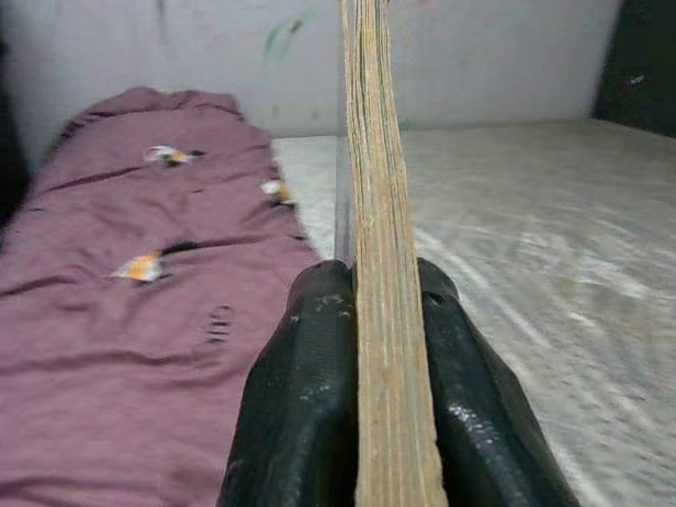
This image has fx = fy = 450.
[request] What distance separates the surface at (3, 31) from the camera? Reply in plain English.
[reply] The distance from the camera to the surface at (3, 31) comes out to 1030 mm.
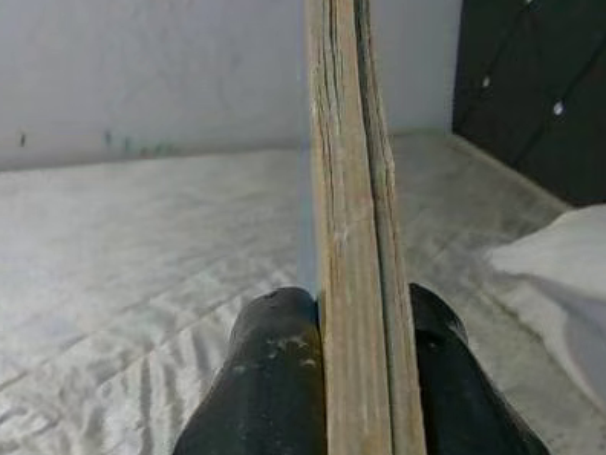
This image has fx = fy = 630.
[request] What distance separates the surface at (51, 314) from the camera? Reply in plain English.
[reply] The distance from the camera to the surface at (51, 314) comes out to 849 mm.
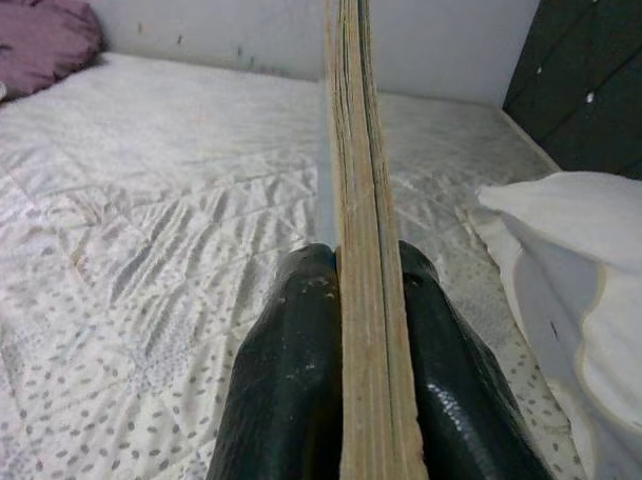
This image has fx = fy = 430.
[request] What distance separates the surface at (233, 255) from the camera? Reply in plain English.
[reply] The distance from the camera to the surface at (233, 255) comes out to 574 mm.
